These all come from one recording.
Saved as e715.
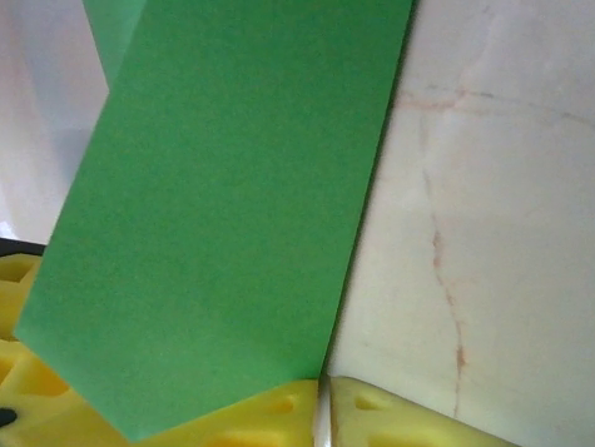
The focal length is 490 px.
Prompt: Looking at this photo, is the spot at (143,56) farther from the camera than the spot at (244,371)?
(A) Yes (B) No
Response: (B)

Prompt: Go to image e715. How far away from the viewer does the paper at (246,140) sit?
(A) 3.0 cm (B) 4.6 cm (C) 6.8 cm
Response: (C)

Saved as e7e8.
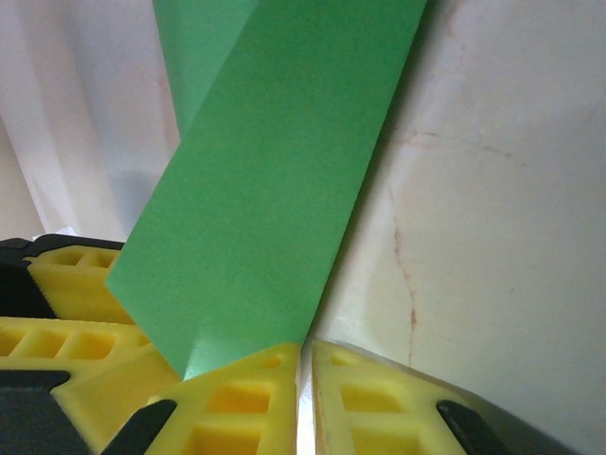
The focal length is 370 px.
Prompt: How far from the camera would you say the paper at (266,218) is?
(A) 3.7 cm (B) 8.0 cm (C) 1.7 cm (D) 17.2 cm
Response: (B)

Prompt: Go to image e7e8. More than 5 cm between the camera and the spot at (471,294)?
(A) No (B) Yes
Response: (B)

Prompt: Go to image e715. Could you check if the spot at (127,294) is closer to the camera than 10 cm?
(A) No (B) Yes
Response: (B)

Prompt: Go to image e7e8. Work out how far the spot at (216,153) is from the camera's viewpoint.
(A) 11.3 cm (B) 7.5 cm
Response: (B)

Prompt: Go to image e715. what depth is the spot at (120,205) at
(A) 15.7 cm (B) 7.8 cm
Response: (B)

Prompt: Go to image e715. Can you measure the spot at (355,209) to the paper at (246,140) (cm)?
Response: 1.8 cm.

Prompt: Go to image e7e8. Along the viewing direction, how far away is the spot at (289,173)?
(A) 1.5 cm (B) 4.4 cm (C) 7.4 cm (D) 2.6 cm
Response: (C)

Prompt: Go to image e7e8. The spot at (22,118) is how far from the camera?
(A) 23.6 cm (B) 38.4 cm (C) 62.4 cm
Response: (B)

